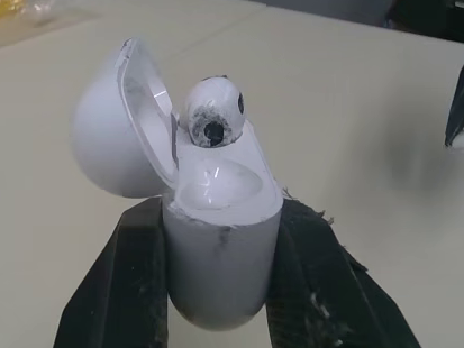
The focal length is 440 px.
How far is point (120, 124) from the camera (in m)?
0.072
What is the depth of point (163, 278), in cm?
6.6
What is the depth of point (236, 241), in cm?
6.9
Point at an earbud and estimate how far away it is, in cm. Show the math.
Pixel: (215, 101)
Edge pixels: (211, 78), (219, 146)
Size in pixels = sqrt((219 - 211)^2 + (146 - 78)^2) = 68 px
True size ≈ 1.3 cm
Distance from the camera = focal length * true size / size in pixels = 440 * 1.3 / 68 = 8.4 cm
